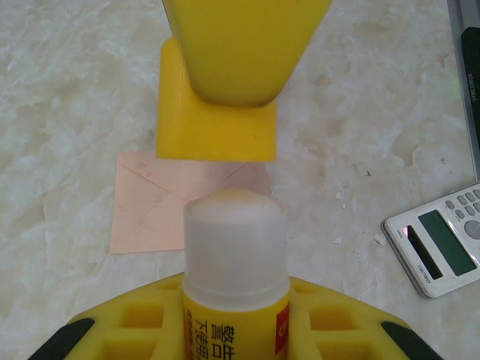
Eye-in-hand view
true distance the glue stick at (235, 284) to the white calculator at (433, 238)	28 cm
closer to camera (the glue stick at (235, 284) vs the white calculator at (433, 238))	the glue stick
closest to lens, the envelope at (154, 187) or the white cap at (235, 228)	the white cap
the white cap at (235, 228) - width	2 cm
measured distance the envelope at (154, 187) to the white cap at (235, 228)	27 cm
